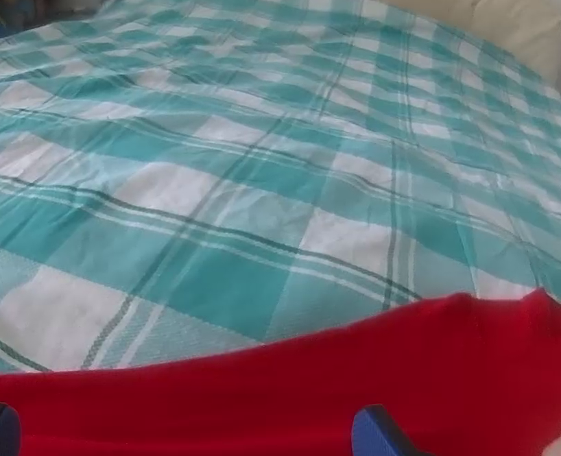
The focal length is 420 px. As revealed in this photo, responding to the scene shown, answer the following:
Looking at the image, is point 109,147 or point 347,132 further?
point 347,132

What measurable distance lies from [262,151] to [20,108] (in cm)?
36.2

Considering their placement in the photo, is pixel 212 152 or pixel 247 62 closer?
pixel 212 152

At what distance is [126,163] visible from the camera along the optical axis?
41.8 cm

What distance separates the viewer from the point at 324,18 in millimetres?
1239

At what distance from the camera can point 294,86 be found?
2.598 feet

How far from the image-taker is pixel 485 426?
0.797 ft

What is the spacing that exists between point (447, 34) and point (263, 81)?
0.852 metres

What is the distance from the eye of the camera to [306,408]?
0.236m

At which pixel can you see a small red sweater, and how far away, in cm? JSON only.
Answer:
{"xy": [498, 382], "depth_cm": 27.8}

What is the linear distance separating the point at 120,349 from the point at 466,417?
23.4 centimetres

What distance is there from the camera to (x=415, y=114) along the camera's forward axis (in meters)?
0.864

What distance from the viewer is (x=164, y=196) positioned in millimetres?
377

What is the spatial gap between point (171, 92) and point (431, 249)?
1.522 ft

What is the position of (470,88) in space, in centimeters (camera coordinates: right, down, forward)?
(58.3, -42.3, 113.5)

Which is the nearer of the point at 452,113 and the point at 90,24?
the point at 452,113

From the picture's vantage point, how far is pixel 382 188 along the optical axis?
482mm

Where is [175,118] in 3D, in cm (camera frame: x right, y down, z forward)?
(-13.3, -14.8, 54.0)
